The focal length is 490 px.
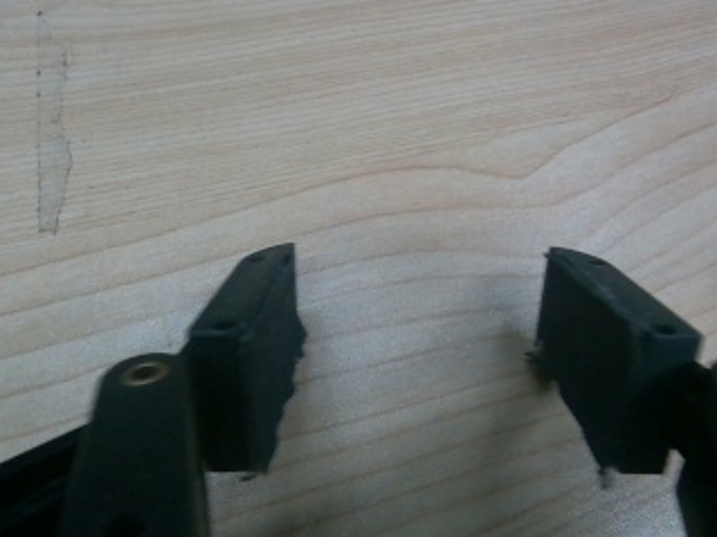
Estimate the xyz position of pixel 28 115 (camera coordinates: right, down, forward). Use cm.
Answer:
(-9.7, -4.5, 14.5)

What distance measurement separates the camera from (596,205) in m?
0.125

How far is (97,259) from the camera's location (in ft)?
0.394

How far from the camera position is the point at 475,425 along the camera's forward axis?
0.098 meters

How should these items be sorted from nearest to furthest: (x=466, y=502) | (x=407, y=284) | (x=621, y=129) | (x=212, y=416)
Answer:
(x=212, y=416), (x=466, y=502), (x=407, y=284), (x=621, y=129)

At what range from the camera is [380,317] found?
0.111m

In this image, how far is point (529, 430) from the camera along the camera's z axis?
97 millimetres

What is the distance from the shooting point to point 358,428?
98 mm

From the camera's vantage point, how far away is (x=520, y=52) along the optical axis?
0.155 metres

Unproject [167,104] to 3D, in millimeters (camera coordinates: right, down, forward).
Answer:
(-57, -49, 146)

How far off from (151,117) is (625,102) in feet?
0.462

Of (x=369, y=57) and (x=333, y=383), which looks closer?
(x=333, y=383)

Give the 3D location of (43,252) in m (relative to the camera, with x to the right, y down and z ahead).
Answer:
(-0.077, -0.004, 0.121)

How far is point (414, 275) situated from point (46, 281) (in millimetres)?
87

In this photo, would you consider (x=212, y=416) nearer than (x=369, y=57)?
Yes

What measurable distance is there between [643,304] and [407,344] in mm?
50

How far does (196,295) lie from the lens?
0.376 feet

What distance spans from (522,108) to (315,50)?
0.068 m

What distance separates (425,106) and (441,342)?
2.91 inches

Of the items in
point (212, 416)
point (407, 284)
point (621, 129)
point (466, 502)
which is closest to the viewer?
point (212, 416)

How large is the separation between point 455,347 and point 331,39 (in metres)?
0.111

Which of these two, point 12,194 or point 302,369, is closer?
point 302,369

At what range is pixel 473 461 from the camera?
9.5 centimetres
